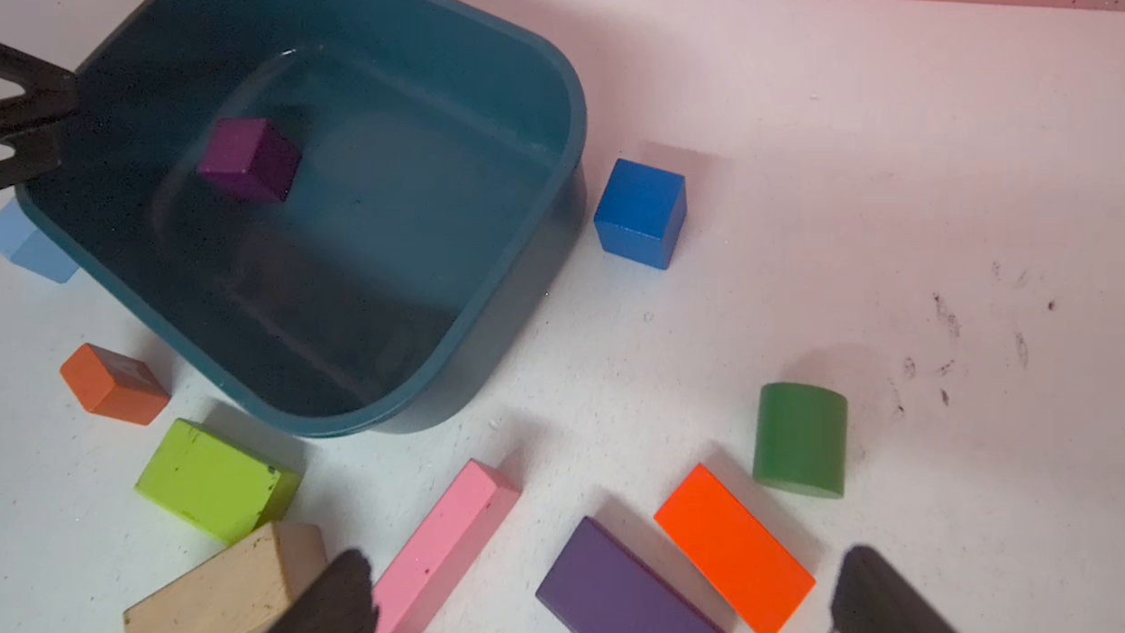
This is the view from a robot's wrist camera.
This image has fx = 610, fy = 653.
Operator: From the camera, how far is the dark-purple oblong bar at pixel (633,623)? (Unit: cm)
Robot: It's roughly 20.5 cm from the lens.
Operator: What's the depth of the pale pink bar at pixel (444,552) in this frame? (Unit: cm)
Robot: Roughly 21.0 cm from the viewpoint.
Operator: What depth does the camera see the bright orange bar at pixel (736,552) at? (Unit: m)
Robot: 0.207 m.
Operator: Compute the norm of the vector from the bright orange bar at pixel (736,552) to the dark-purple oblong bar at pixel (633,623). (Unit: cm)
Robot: ~4.1 cm
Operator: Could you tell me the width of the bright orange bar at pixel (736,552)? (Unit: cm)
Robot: About 2.5 cm.
